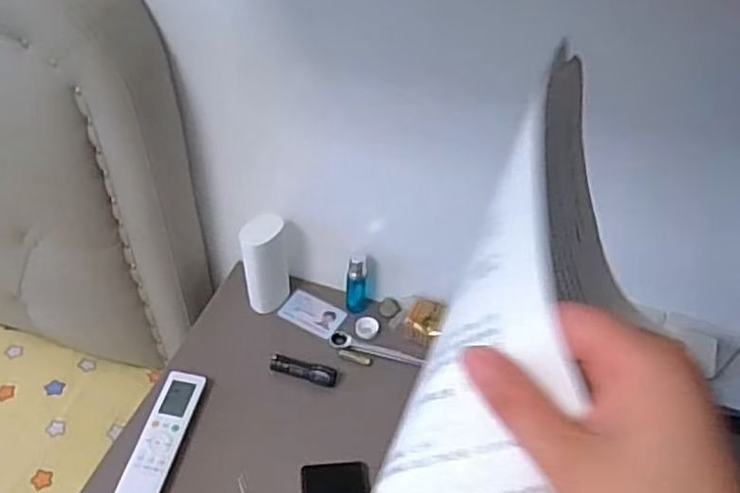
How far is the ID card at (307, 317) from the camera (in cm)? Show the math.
Edges: (285, 301), (339, 328)
Real size ≈ 8.6 cm
Size in pixels = sqrt((339 - 285)^2 + (328 - 301)^2) = 60 px
Focal length ≈ 640 px
Distance from the camera = focal length * real size / size in pixels = 640 * 8.6 / 60 = 91.7 cm
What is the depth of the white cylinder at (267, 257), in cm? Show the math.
Edges: (260, 214), (269, 314)
Real size ≈ 13.8 cm
Size in pixels = sqrt((269 - 260)^2 + (314 - 214)^2) = 100 px
Distance from the camera = focal length * real size / size in pixels = 640 * 13.8 / 100 = 88.3 cm
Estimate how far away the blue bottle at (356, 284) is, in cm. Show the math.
Edges: (356, 255), (356, 313)
Real size ≈ 8.1 cm
Size in pixels = 313 - 255 = 58 px
Distance from the camera = focal length * real size / size in pixels = 640 * 8.1 / 58 = 89.4 cm
